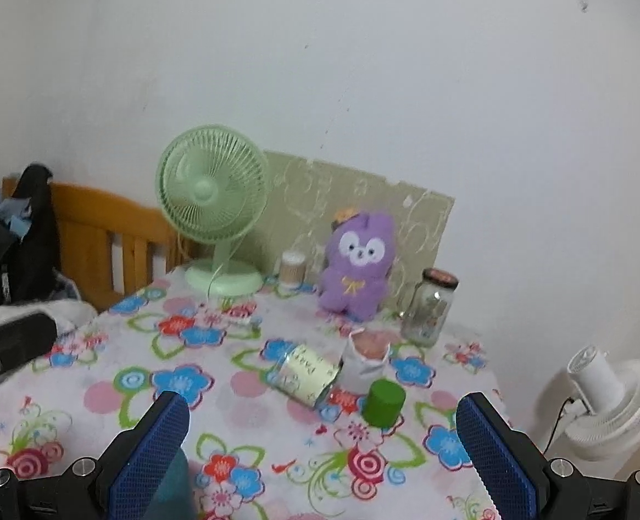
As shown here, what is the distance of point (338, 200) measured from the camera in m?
0.736

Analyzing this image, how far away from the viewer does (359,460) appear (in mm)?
340

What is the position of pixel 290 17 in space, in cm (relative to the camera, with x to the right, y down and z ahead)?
(-6.6, -56.2, 62.9)

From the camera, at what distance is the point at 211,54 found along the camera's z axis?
2.238 feet

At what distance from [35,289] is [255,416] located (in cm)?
88.7

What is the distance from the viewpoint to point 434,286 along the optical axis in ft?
1.970

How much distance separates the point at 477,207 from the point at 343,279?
1.105 ft

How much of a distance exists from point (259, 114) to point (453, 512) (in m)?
0.800

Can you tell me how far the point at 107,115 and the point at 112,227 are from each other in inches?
13.02

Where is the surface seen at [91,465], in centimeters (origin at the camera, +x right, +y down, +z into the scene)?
(-5.9, 5.0, 6.0)

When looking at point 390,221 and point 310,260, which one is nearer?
point 390,221

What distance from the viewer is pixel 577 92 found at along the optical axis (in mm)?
546

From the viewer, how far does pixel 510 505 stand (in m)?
0.060

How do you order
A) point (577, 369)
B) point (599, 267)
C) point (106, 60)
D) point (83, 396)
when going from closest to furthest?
point (83, 396), point (577, 369), point (599, 267), point (106, 60)

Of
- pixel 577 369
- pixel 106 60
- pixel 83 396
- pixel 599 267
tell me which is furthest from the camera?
pixel 106 60

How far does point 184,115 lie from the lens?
737 mm

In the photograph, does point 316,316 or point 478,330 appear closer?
point 316,316

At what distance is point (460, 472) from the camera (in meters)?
0.335

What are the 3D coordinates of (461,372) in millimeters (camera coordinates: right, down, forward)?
(264, 203, 564)

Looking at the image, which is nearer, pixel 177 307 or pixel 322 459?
pixel 322 459

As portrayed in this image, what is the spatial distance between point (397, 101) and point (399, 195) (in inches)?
8.11

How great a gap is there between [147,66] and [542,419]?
4.912 feet

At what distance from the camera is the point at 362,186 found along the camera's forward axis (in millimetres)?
717
